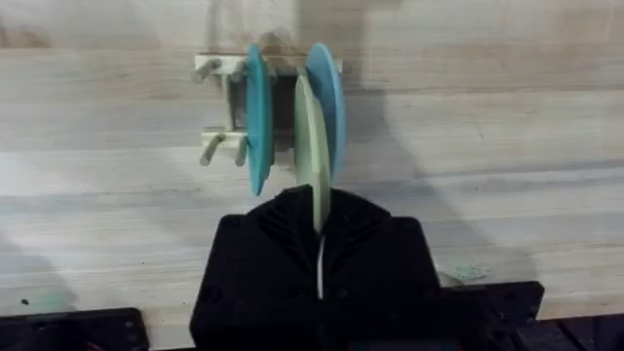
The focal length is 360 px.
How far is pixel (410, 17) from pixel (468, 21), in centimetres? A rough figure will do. About 5 cm.
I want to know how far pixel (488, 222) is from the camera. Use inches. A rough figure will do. About 16 in.
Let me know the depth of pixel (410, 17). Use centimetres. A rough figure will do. About 32 cm.
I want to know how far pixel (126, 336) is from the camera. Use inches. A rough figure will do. About 16 in.
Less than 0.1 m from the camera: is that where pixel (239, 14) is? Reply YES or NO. NO.
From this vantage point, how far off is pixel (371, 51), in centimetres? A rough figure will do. About 32 cm.
